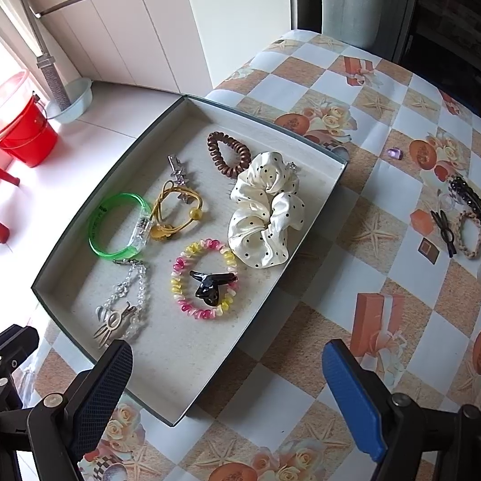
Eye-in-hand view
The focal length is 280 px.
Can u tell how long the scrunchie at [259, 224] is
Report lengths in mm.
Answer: 100 mm.
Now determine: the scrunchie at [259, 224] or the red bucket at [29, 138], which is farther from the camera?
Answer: The red bucket.
